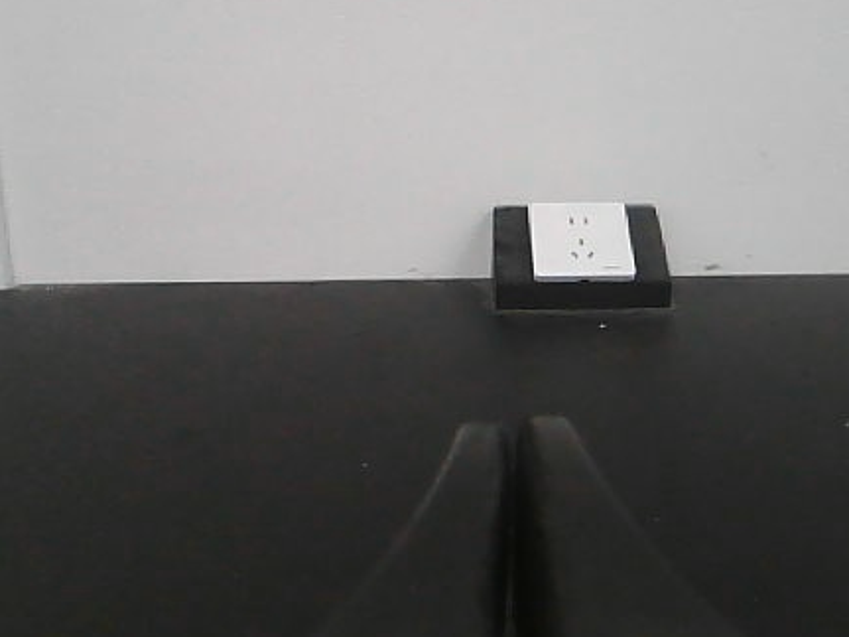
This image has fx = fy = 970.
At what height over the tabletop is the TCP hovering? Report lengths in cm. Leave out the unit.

20.9

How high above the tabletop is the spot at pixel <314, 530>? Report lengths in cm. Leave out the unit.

0.0

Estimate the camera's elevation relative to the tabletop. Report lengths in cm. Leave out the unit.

27.1

